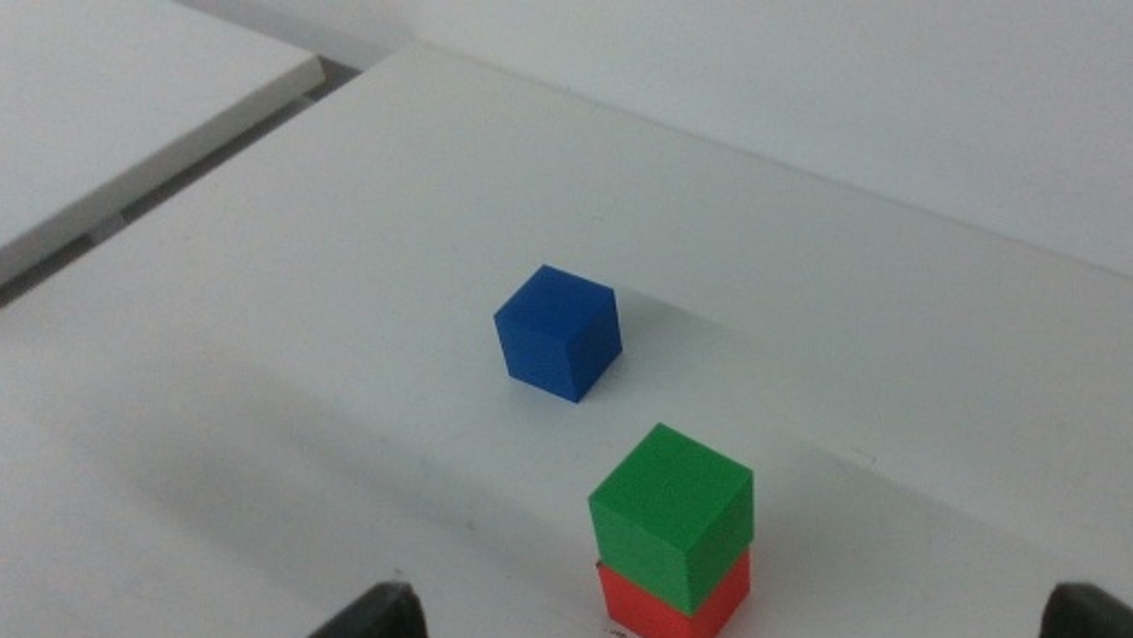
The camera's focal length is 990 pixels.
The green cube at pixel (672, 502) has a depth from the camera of 404 mm.
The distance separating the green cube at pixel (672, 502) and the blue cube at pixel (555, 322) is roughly 176 mm.
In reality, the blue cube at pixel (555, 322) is 73 mm wide.
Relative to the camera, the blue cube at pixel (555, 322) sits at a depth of 544 mm.
